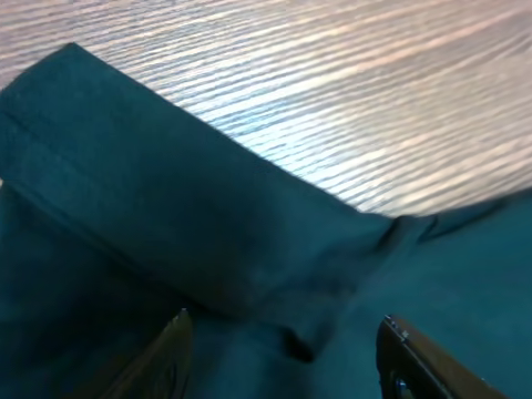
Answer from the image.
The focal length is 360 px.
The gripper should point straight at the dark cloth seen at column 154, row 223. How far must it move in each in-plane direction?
5.2 cm left and 0.1 cm up
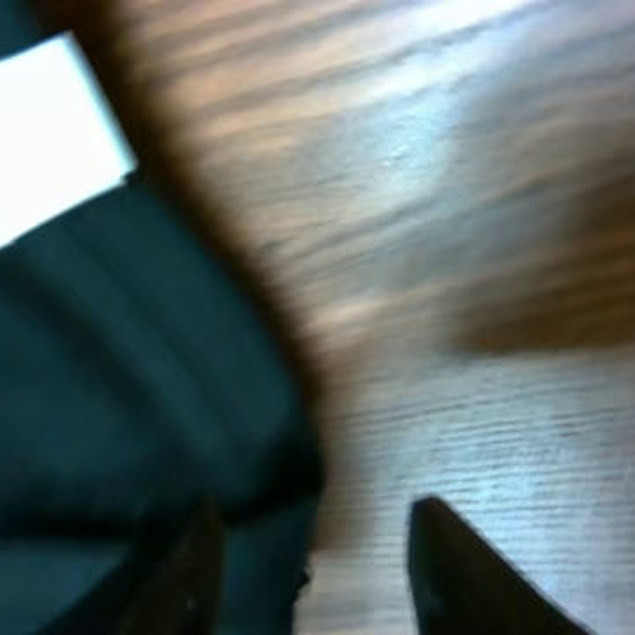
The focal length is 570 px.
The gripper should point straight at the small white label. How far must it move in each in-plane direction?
6.8 cm left and 5.5 cm up
